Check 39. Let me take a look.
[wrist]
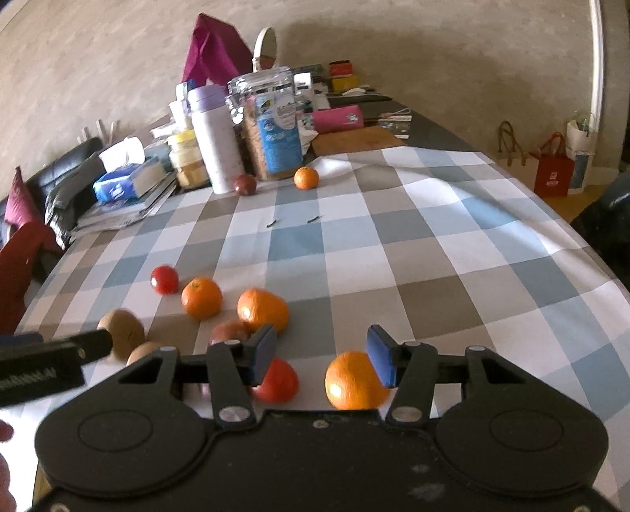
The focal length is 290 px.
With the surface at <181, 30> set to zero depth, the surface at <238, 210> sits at -65.2 centimeters.
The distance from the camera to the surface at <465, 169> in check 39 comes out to 45.5 centimeters.
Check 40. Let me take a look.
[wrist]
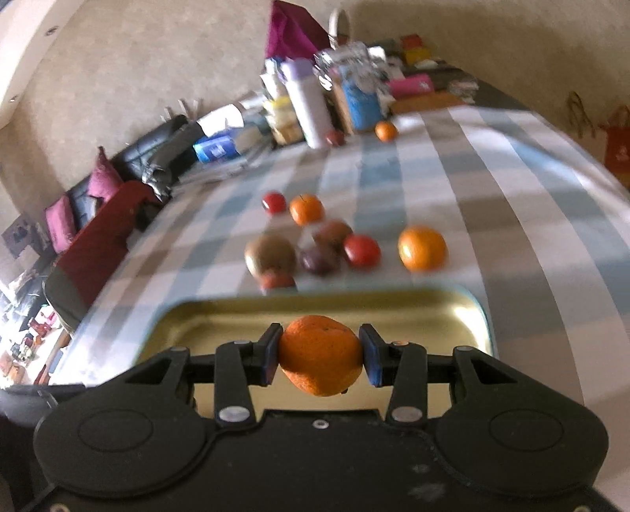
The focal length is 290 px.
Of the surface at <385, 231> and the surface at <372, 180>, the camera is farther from the surface at <372, 180>.
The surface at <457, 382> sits 7.1 centimeters from the camera.
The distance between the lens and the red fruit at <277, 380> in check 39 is 18.6 centimeters.
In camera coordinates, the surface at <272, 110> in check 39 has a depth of 42.0 centimeters.
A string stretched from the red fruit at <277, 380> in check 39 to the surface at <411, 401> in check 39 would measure 14.5 centimeters.
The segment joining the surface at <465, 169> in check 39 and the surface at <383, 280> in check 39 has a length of 31.2 centimeters.
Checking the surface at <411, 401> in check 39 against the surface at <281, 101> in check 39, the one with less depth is the surface at <411, 401> in check 39.
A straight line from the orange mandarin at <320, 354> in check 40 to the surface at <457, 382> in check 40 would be 5.6 centimeters long.
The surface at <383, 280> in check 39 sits 28.3 centimeters from the camera.
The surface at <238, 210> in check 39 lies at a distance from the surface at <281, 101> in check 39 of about 18.9 centimeters.
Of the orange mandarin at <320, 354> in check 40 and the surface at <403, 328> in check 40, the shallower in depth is the orange mandarin at <320, 354> in check 40.
